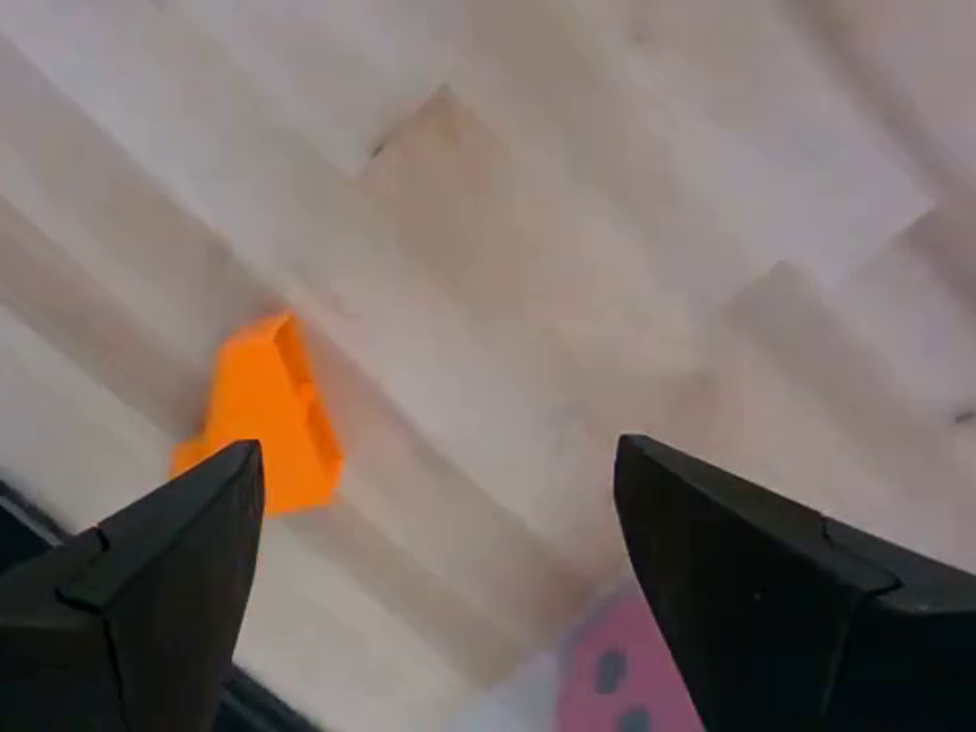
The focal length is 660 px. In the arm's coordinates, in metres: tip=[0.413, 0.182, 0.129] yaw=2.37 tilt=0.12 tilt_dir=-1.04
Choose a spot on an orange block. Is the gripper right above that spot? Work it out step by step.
Orange block: pixel (265, 405)
Spot straight below the gripper: (464, 294)
Offset right in the image ≈ -0.063 m
Offset up in the image ≈ -0.032 m
Image right, in the arm's axes = (cos(yaw), sin(yaw)) = (cos(2.37), sin(2.37)) = (-0.717, 0.697)
Image up, in the arm's axes = (-sin(yaw), cos(yaw)) = (-0.697, -0.717)
Move = offset right · image right + offset up · image up = -0.063 · (-0.717, 0.697) + (-0.032) · (-0.697, -0.717) = (0.067, -0.021) m
Target = tip + move = (0.413, 0.182) + (0.067, -0.021) = (0.480, 0.161) m
Length of the move = √(0.067² + (-0.021)²) = 0.070 m
Lined up (within 0.02 m)? 0.070 ≥ 0.02, so no
